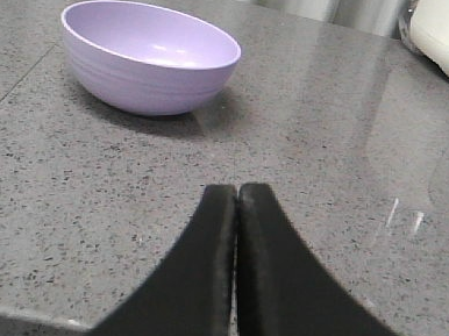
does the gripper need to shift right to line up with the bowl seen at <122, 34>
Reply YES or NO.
NO
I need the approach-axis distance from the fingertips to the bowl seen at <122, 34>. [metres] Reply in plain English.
0.371 metres or so.
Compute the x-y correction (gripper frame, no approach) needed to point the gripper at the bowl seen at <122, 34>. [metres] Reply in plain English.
Move the gripper 0.096 metres to the left and 0.064 metres down.
